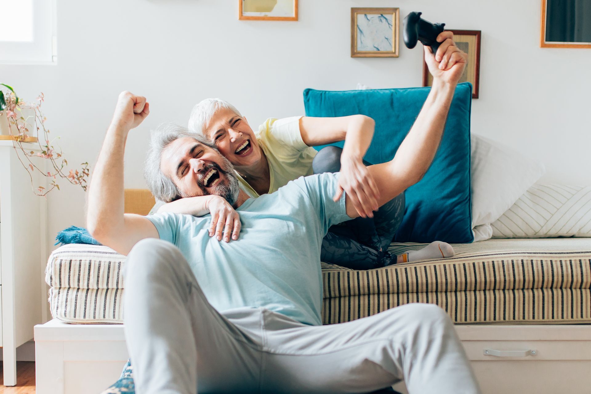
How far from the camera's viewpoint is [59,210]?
213 cm

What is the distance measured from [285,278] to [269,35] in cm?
148

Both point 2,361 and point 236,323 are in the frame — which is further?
point 2,361

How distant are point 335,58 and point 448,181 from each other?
84 centimetres

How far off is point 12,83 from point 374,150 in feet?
5.59

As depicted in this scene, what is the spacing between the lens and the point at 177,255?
81 cm

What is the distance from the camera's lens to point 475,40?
7.22ft

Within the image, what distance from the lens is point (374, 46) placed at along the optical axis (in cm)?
217

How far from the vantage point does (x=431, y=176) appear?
5.87ft

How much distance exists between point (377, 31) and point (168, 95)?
1056 mm

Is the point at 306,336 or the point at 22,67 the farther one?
the point at 22,67

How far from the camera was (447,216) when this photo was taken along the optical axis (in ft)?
5.72

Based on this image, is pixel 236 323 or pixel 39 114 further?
pixel 39 114

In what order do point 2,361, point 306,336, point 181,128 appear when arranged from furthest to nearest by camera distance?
point 2,361, point 181,128, point 306,336

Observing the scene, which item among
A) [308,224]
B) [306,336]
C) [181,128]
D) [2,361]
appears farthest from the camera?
[2,361]

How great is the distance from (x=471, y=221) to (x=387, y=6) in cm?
113

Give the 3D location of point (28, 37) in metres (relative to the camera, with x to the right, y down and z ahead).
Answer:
(-1.31, -0.78, 2.19)

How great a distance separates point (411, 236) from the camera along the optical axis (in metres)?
1.77

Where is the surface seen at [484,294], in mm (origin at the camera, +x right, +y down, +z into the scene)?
(570, 292, 1345)

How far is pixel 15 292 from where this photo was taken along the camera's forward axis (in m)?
1.76

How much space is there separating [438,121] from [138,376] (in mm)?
863

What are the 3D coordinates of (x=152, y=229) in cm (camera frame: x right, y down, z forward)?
(-35, 8, 110)

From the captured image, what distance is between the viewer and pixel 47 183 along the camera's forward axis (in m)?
2.10
